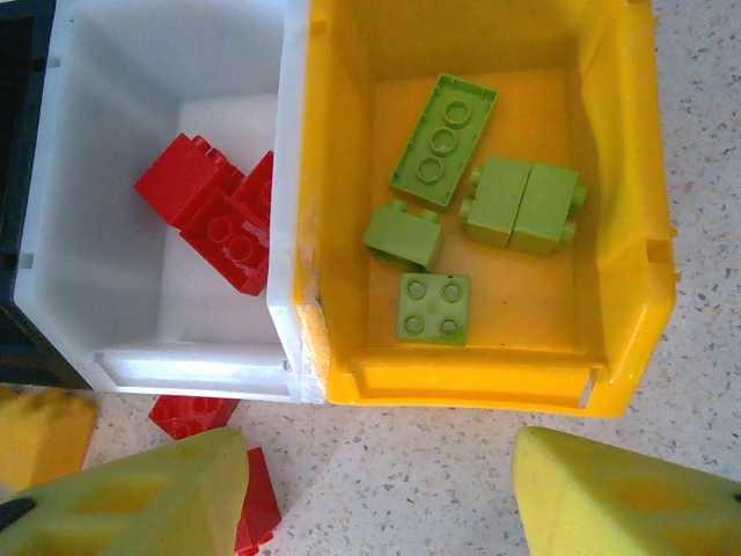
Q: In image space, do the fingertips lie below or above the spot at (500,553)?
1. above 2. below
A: 1
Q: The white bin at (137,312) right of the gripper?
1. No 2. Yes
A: 1
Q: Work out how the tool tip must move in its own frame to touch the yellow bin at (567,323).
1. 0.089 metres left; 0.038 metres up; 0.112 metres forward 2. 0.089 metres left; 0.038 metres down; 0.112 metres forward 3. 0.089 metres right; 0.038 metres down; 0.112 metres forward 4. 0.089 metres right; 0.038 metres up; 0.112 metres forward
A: 3
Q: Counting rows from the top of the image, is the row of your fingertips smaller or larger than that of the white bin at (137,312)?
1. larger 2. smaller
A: 1
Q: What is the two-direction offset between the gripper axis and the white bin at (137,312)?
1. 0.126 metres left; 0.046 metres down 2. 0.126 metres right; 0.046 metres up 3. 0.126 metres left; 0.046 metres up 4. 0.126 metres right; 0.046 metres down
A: 1
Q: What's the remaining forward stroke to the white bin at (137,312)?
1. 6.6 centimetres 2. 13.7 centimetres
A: 2
